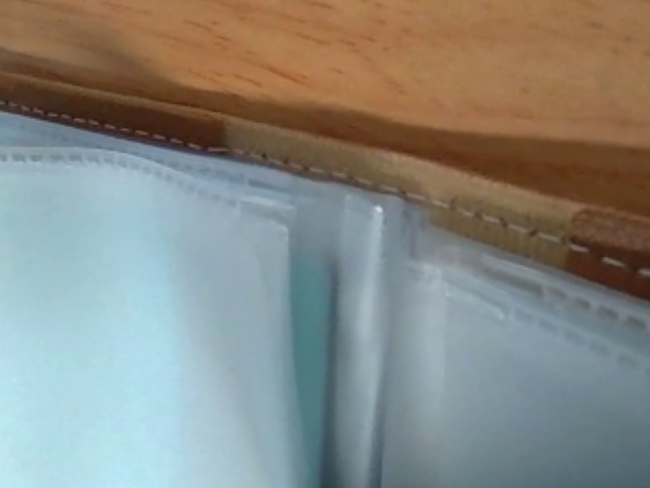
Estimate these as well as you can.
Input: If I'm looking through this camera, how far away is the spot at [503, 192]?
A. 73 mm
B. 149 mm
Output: A
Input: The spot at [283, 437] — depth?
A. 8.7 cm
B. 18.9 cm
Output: A
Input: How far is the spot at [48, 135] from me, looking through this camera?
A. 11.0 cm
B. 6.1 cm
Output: A
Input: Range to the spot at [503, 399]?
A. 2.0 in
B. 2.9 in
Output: B
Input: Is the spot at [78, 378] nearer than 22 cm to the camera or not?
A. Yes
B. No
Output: A
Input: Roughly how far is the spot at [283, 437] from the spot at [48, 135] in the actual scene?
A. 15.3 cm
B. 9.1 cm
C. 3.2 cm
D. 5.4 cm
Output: D
